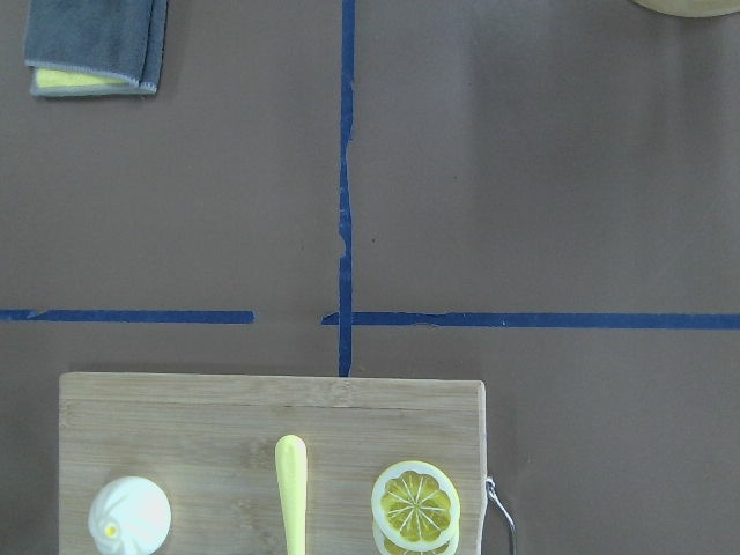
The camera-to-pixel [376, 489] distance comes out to 361 mm.
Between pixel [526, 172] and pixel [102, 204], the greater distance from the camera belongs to pixel [102, 204].
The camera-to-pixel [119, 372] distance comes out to 424 mm.
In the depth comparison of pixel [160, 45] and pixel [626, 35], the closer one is pixel [626, 35].
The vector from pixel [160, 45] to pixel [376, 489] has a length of 376 mm.
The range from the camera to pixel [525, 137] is 371 mm.
